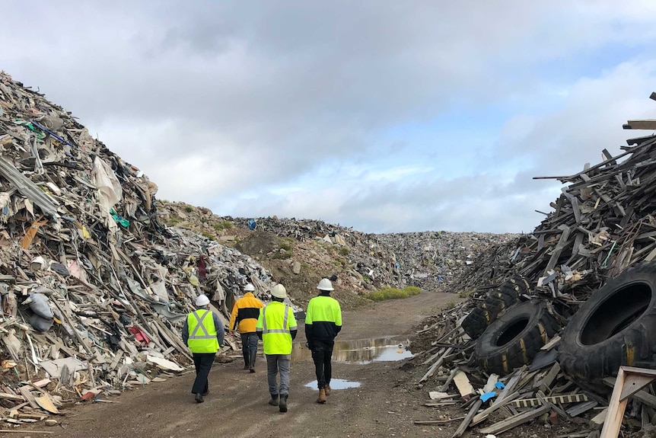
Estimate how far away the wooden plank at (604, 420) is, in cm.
523.2
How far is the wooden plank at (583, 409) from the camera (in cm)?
568.0
